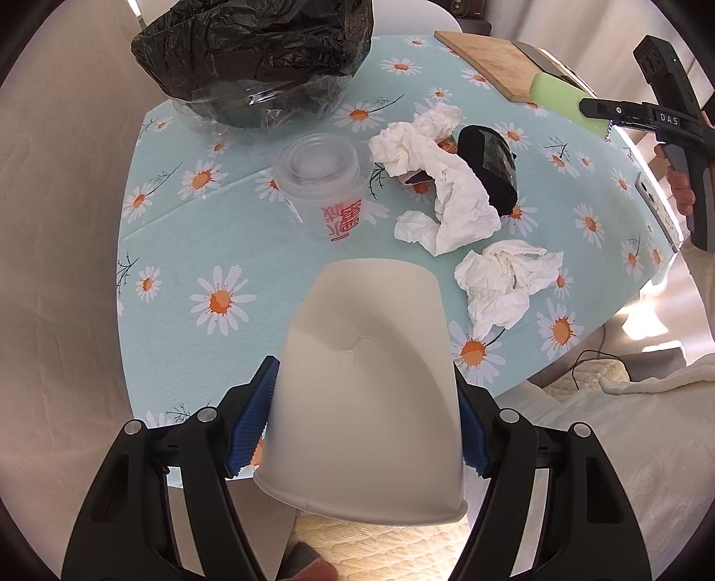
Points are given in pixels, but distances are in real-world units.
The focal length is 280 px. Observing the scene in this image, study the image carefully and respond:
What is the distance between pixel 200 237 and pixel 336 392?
0.24 meters

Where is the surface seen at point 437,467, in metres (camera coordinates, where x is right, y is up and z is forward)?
(0.025, -0.055, 0.070)

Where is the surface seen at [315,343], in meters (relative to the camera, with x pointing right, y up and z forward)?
(-0.016, -0.020, 0.103)

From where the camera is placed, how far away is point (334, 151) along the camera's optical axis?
186mm

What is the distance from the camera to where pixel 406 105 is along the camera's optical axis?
0.956 feet

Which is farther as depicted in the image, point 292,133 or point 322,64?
point 292,133

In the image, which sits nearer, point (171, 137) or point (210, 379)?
point (210, 379)

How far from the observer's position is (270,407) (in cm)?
9.4

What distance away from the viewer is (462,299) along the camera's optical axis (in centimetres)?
22.5

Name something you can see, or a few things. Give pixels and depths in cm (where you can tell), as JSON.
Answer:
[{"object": "black roll", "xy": [492, 166], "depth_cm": 20.0}, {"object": "clear plastic cup", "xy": [322, 179]}, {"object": "daisy tablecloth", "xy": [179, 250], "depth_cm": 24.1}, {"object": "white paper cup", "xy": [367, 393], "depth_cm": 8.5}]

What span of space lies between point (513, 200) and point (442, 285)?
0.349 ft

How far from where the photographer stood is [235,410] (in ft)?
0.25

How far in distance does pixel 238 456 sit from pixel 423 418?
0.06m

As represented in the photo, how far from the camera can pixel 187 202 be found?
257mm

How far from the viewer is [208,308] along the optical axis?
22.6 centimetres

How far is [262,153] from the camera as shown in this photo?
271mm

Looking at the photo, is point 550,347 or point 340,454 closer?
point 340,454

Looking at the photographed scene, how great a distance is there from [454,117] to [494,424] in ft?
0.89
